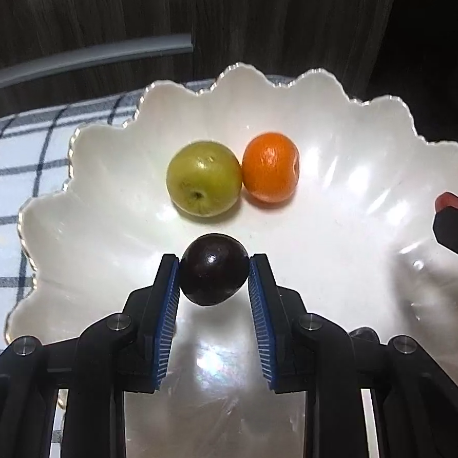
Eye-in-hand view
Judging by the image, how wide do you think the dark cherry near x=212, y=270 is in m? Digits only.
0.028
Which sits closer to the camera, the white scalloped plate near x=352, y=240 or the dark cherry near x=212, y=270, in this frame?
dark cherry
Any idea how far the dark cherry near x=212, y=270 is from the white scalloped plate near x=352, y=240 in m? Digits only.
0.134
